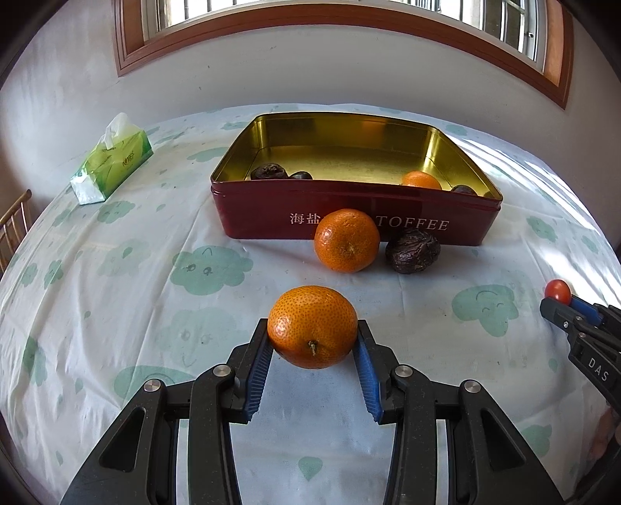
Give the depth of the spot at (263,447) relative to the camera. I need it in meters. 0.091 m.
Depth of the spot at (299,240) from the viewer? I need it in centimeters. It's 18.1 cm away.
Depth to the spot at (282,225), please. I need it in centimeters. Close to 17.1 cm.
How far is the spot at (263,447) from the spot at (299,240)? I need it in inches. That's roughly 5.6 in.
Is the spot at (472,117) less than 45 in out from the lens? yes
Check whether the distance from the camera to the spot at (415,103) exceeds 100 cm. no
